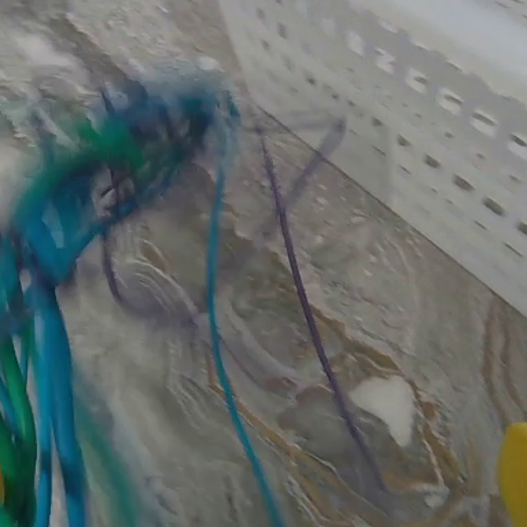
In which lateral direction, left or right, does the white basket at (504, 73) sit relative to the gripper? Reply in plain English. Compared with the jaws, the white basket at (504, 73) is off to the right.
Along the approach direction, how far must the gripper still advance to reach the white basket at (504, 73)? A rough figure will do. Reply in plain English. Ignoring sideways offset, the white basket at (504, 73) is ahead of the fingertips along the gripper's axis by 3 cm.
